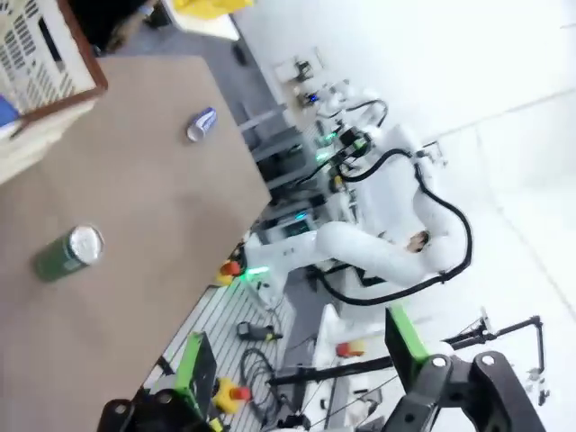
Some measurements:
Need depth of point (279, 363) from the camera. About 1.12 metres.
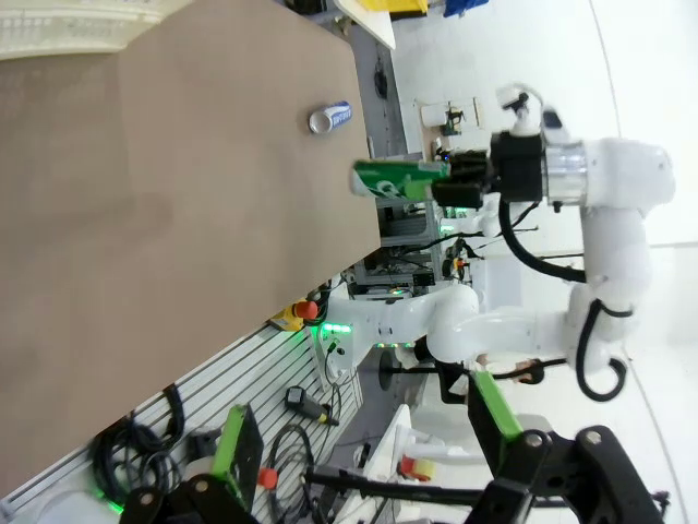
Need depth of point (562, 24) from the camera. About 3.14 metres.
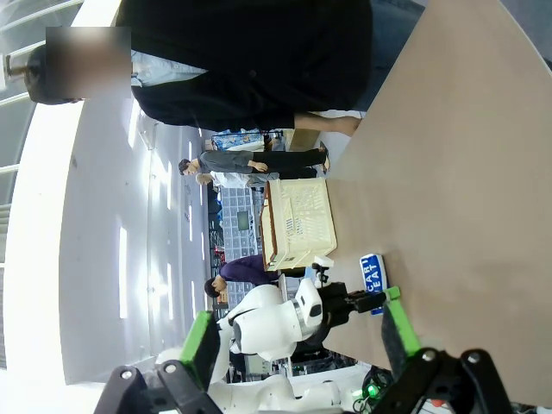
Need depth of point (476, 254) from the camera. About 0.39 metres.
